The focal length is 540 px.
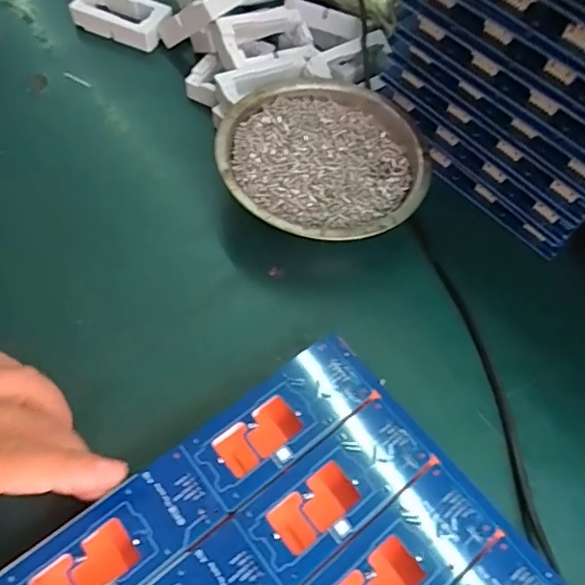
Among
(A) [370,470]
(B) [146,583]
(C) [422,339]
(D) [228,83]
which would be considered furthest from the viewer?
(D) [228,83]

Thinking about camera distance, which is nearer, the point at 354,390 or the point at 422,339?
the point at 354,390

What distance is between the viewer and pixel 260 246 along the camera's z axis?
329 mm

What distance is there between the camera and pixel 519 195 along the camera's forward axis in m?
0.342

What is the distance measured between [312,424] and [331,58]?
26.4cm

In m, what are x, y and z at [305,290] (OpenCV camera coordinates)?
(0.008, -0.001, 0.323)

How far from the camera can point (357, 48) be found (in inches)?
15.53

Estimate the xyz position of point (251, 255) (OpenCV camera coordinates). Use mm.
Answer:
(-25, -23, 329)

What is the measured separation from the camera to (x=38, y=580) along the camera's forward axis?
0.230 meters

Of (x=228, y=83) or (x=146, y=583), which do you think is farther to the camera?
(x=228, y=83)

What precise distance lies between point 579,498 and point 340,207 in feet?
0.653

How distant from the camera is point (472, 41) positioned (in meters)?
0.300

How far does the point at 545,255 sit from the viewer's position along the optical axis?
0.344 m

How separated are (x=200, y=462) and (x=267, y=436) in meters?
0.042

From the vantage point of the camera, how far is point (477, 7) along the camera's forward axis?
287 mm

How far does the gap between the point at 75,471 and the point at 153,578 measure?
6.0cm

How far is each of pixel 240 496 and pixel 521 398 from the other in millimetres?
168

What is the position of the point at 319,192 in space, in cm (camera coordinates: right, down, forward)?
(1.6, -6.0, 32.4)

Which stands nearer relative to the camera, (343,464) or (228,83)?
(343,464)

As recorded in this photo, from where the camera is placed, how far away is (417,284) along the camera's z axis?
0.330m

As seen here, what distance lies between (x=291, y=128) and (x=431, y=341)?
0.157 meters

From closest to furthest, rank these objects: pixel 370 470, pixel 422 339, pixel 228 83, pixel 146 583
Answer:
pixel 146 583
pixel 370 470
pixel 422 339
pixel 228 83

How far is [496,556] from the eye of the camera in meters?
0.239
